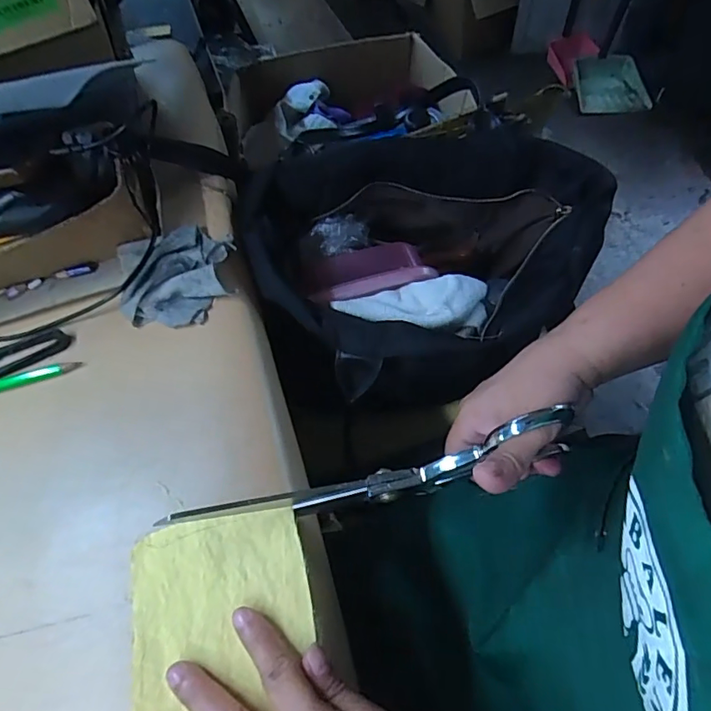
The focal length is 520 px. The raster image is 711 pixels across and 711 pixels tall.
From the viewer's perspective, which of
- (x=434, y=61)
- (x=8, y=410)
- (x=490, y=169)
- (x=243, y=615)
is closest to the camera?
(x=243, y=615)

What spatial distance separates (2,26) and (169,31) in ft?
1.425

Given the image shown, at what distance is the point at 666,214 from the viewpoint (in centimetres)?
150.1

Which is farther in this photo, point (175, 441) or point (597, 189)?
point (597, 189)

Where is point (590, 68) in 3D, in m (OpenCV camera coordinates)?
(0.892, -1.090, 1.864)

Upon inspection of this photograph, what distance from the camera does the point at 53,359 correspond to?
0.383 metres

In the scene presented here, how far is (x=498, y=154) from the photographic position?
0.501 meters

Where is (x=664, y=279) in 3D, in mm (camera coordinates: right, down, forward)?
(177, -44, 282)

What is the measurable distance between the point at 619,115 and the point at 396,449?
71.77 inches

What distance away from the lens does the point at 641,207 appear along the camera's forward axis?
59.48 inches

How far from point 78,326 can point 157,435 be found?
114mm

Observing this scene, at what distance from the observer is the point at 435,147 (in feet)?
1.649

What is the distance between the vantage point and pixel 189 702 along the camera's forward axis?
0.866 feet

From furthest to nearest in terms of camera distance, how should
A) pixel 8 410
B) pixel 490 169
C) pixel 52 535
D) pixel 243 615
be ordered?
1. pixel 490 169
2. pixel 8 410
3. pixel 52 535
4. pixel 243 615

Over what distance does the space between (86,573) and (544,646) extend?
0.883 feet

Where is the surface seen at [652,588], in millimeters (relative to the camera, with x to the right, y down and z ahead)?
(120, 94, 206)

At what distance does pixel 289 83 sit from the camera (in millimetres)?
899

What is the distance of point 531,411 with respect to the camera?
274mm

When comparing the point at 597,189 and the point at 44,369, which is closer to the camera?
the point at 44,369

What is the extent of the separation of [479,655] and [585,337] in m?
0.226

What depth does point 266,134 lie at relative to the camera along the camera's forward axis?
2.857 feet

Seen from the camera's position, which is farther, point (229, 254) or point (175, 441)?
point (229, 254)

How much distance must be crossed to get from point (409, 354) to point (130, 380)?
8.03 inches
